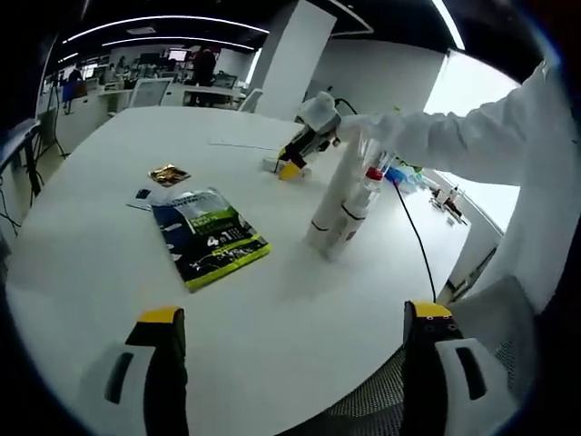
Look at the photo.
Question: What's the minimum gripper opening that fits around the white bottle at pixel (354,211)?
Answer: 3.1 cm

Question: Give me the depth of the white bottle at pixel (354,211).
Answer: 21.9 cm

